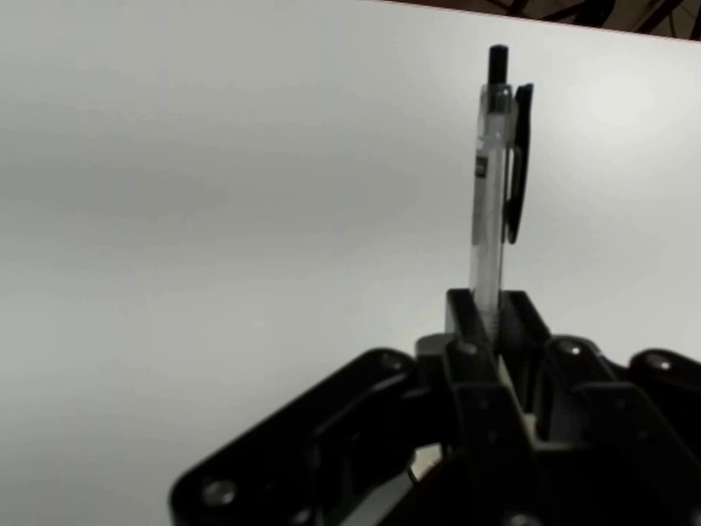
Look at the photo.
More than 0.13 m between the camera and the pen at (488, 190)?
Yes
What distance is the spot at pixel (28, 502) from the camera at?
Approximately 0.349 m
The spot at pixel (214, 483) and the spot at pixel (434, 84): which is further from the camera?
The spot at pixel (434, 84)
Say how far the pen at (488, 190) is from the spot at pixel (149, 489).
Approximately 0.304 m
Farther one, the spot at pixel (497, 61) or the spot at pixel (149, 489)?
The spot at pixel (149, 489)
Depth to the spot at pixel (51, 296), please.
Approximately 0.366 m
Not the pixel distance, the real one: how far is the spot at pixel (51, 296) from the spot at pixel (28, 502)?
Approximately 0.128 m
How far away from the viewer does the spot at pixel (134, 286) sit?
Approximately 0.369 m
